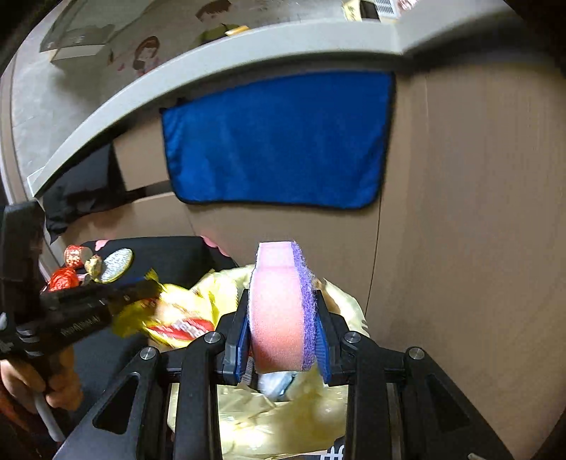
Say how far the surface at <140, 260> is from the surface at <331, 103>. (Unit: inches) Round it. about 18 inches
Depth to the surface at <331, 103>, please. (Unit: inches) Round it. about 10 inches
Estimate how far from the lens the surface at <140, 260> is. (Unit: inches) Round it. about 15 inches
